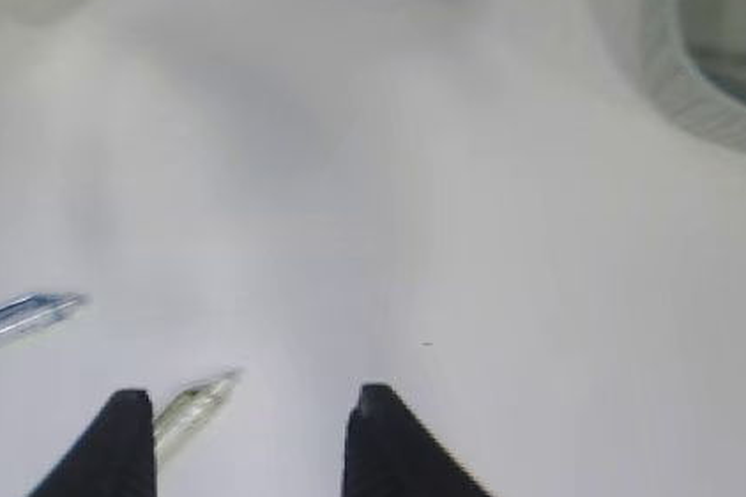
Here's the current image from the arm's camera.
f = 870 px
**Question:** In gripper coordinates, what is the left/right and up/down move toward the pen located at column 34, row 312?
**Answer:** Left by 9.1 centimeters / down by 12.3 centimeters.

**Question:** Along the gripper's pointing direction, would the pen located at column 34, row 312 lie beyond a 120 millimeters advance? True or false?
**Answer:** True.

